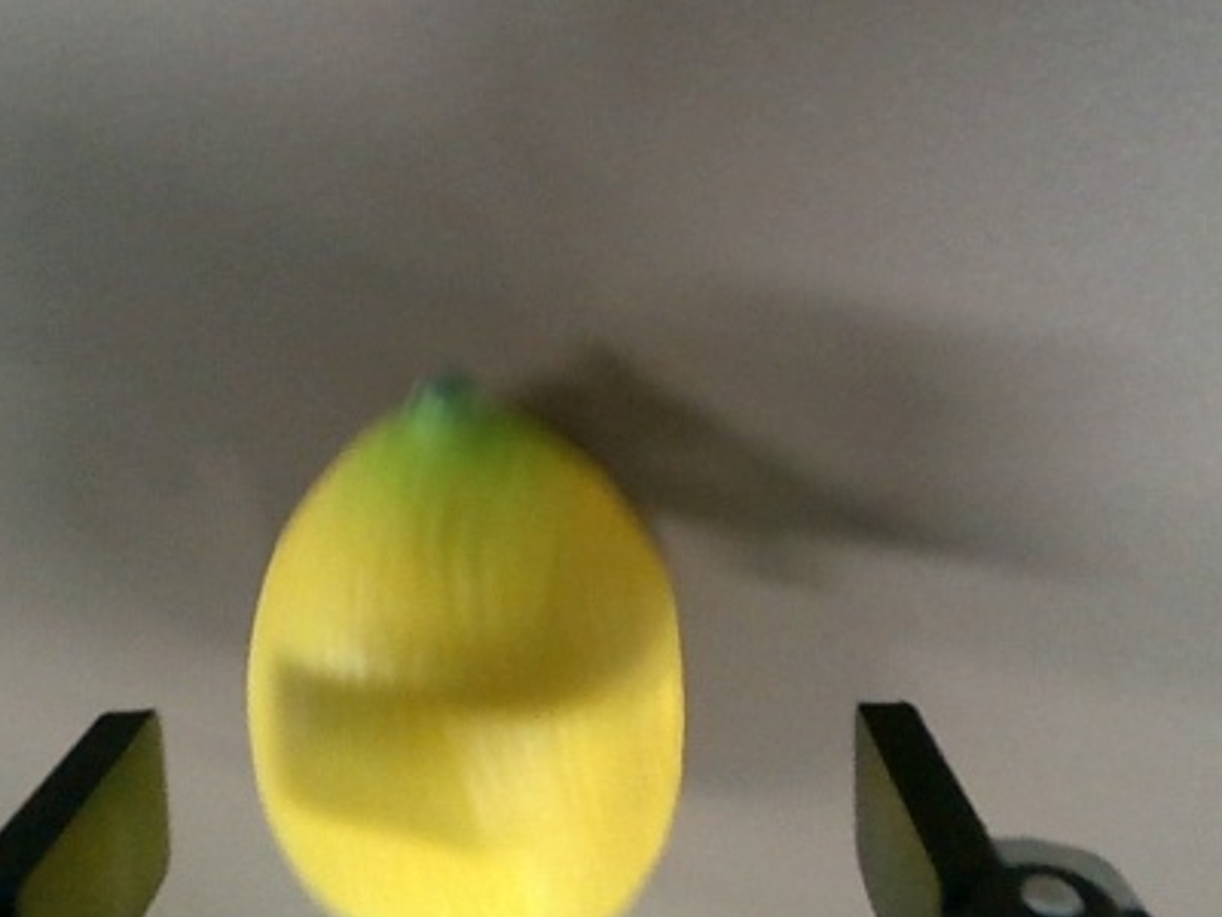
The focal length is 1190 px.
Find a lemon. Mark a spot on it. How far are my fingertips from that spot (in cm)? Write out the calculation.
Where the fingertips would meet: at (513, 723), depth ≈ 16.4 cm
Lemon: at (465, 637), depth ≈ 14.3 cm
Forward = object depth - fingertip depth = 14.3 - 16.4 = -2.1 cm
Right of the fingertips ≈ -0.4 cm
Down from the fingertips ≈ -1.8 cm
Straight-line distance = √(forward² + right² + down²) = √((-2.1)² + (-0.4)² + (-1.8)²) = 2.8 cm
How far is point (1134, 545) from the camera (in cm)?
17.0
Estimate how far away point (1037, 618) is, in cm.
18.0
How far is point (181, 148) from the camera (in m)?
0.175
